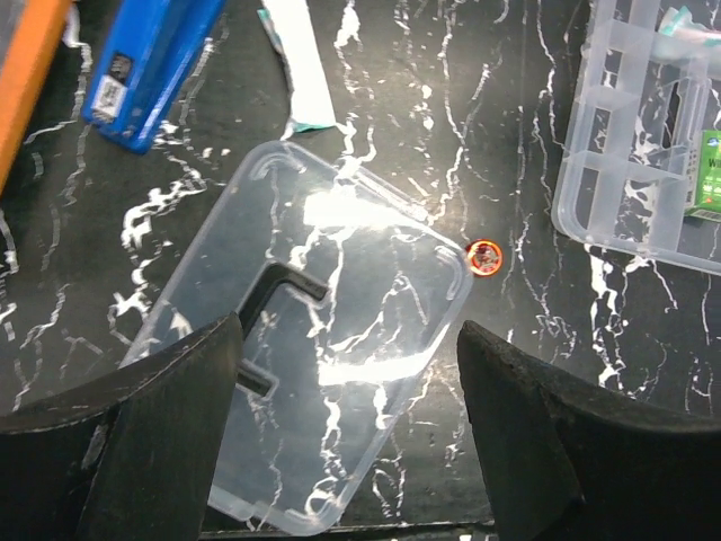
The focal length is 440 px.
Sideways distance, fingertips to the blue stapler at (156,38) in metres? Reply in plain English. Something like 0.109 meters to the left.
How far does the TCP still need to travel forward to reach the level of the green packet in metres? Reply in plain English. 0.175 meters forward.
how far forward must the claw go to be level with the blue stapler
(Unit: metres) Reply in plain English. 0.175 meters forward.
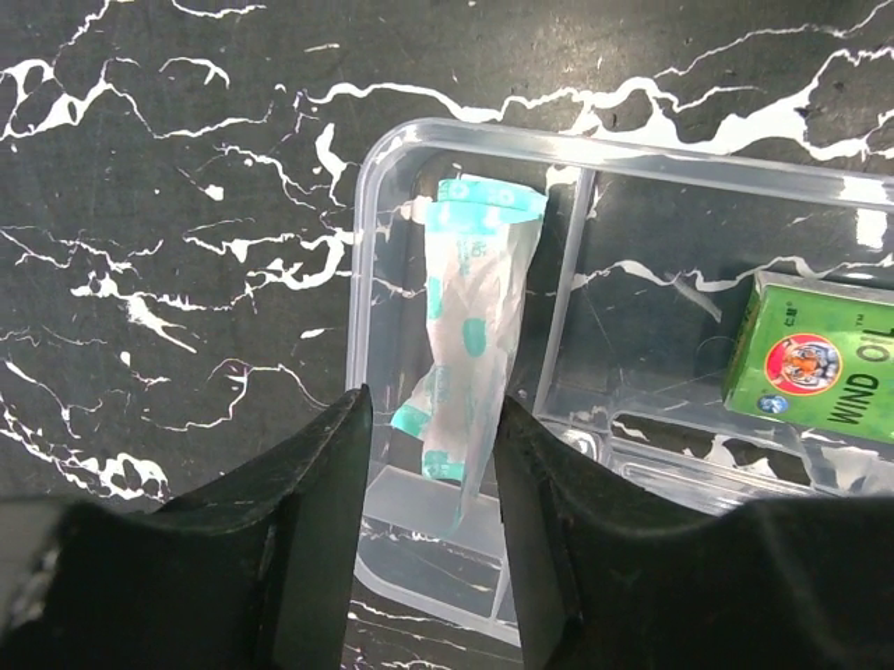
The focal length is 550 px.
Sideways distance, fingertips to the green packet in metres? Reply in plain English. Something like 0.088 meters to the right.
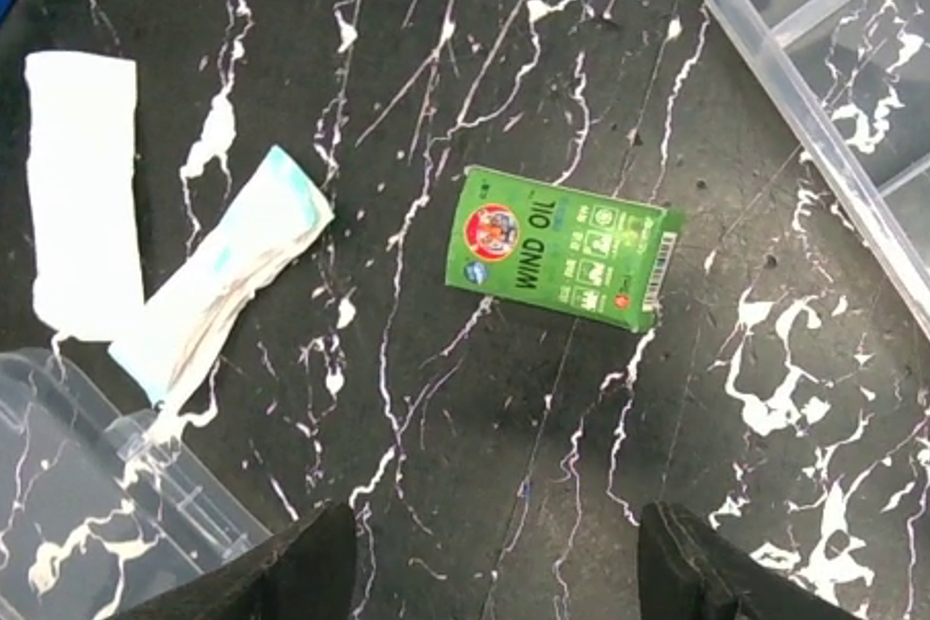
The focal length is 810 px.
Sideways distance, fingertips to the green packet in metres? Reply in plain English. Something like 0.019 meters to the right.
